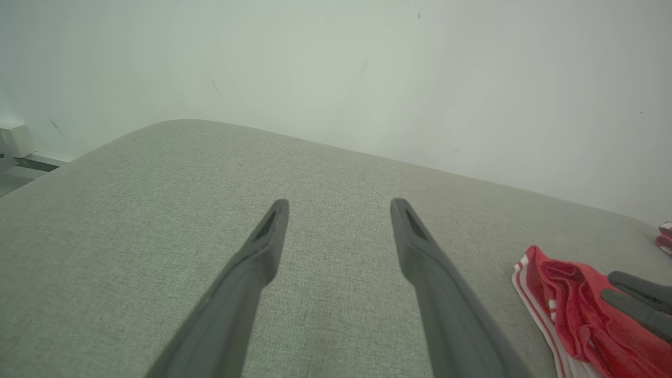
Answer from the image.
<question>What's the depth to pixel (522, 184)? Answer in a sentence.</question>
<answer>Seen from the camera, pixel (522, 184) lies at a depth of 65.0 centimetres.</answer>
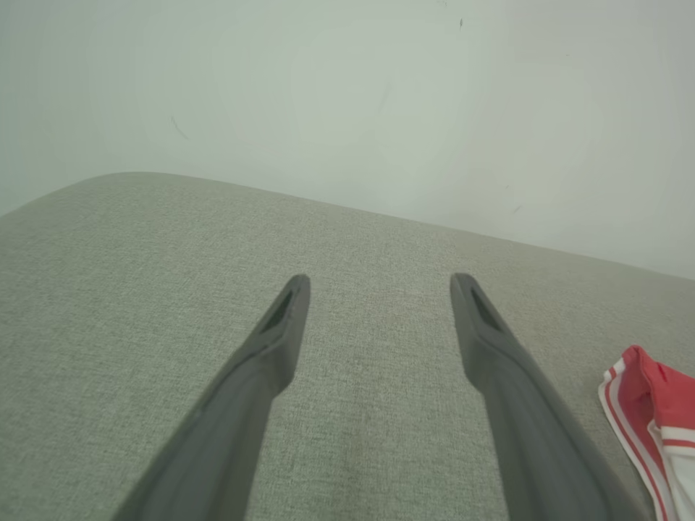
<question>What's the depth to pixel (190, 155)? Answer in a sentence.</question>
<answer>Seen from the camera, pixel (190, 155) lies at a depth of 60.2 centimetres.</answer>
